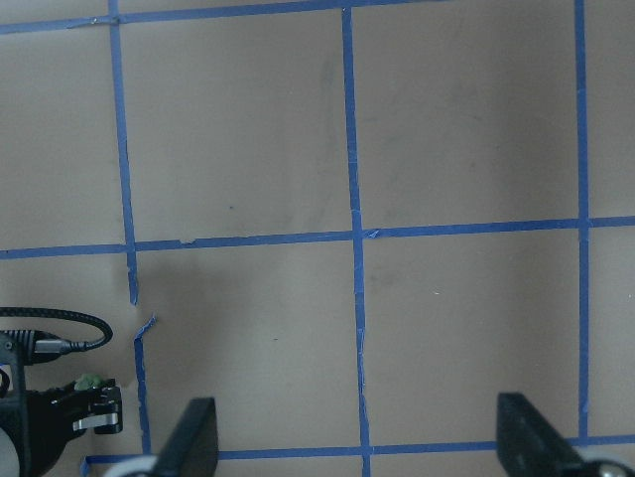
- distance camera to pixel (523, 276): 0.49 m
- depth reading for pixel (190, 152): 0.49 m
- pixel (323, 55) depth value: 0.47 m
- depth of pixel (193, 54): 0.48 m
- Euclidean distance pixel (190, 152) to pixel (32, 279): 0.22 m
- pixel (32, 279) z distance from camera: 0.50 m
